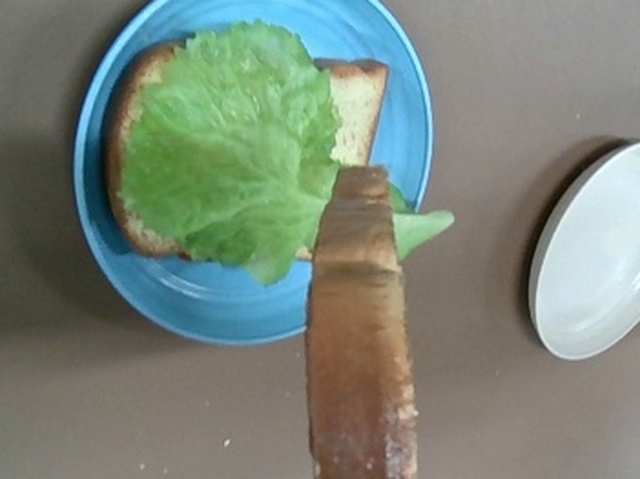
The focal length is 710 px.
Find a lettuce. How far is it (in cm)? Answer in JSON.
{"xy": [228, 173], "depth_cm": 33.0}
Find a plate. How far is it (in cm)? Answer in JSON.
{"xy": [615, 234], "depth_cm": 62.6}
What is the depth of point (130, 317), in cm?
37.8
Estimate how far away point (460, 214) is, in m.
0.501
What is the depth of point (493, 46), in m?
0.450
